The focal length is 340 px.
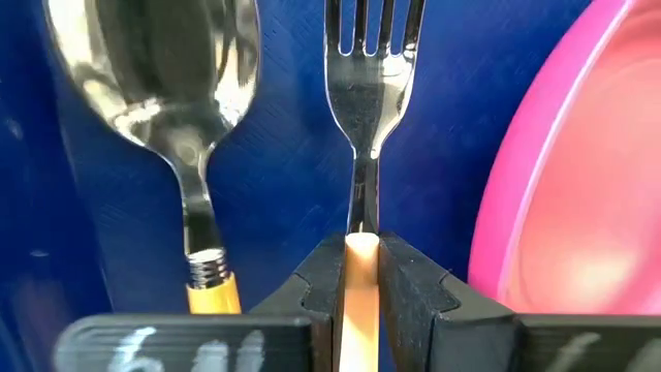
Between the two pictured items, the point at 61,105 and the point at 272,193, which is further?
the point at 272,193

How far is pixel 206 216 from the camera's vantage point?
0.305ft

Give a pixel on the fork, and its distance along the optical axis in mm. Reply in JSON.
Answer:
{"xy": [367, 94], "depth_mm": 93}

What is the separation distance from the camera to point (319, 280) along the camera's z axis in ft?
0.232

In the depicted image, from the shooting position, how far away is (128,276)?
96 millimetres

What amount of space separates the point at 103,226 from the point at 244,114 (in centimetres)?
4.8

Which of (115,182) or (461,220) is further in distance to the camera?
(461,220)

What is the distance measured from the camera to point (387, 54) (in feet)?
0.302

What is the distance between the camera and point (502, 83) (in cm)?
13.1

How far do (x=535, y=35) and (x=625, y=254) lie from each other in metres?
0.148

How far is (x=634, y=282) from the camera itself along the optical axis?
0.655 feet

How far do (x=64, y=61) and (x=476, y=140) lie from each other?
131 millimetres

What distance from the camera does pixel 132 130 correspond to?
0.080 metres

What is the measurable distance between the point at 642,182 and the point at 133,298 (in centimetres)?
24.4

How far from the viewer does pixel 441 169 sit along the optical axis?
5.15 inches

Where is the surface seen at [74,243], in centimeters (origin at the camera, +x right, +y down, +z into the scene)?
(-6.7, 1.4, 8.6)

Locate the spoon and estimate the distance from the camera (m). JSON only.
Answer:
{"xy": [166, 94], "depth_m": 0.079}

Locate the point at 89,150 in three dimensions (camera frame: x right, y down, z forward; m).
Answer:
(-0.060, -0.010, 0.082)

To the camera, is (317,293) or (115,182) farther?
(115,182)
